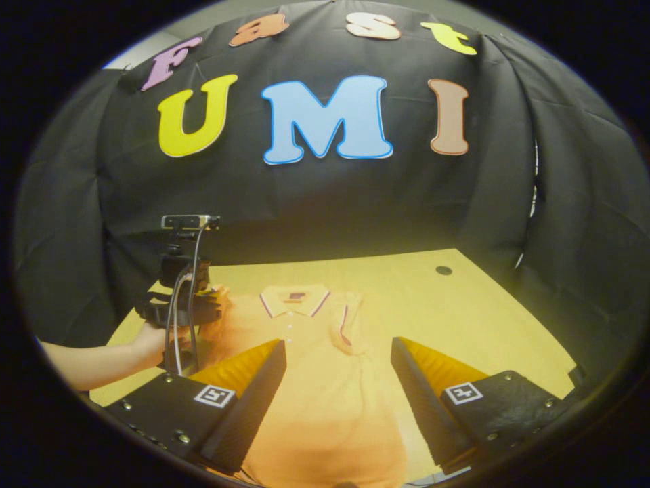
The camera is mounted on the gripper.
Query: Which one is closer to the lens, the table at pixel (485, 318) or the shirt at pixel (316, 386), in this image?
Result: the shirt
Query: Find out if the point at (340, 146) is farther than 90 cm from the camera
(Y/N)
Result: N
Query: From the camera's point of view, which is nearer: the point at (472, 181) or the point at (361, 407)?
Result: the point at (361, 407)
Query: Determine the distance from the table at pixel (485, 318) to the point at (472, 181). (in centimetres)
Result: approx. 50.3 cm
Query: Next: depth of the point at (375, 192) minus depth of the point at (284, 127). (in centimetres)
Result: approx. 9.6 cm
Query: Between the shirt at pixel (316, 386) and the point at (340, 146), how far is it (centimetres)?
Result: approx. 61.8 cm
Query: Check whether the distance from the camera to the point at (225, 220) is below 30 cm. (Y/N)
Result: N
